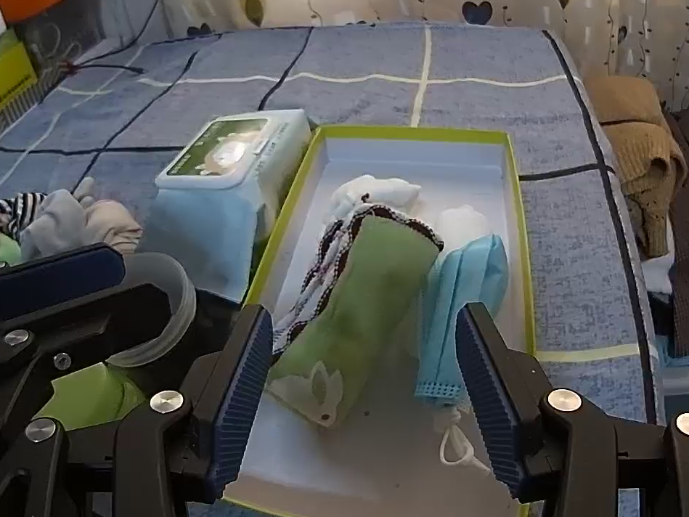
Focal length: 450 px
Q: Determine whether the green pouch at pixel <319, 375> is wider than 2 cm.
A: Yes.
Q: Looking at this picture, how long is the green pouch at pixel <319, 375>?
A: Approximately 10.6 cm.
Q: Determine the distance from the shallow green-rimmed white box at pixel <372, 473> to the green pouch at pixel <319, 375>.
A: Approximately 5.7 cm.
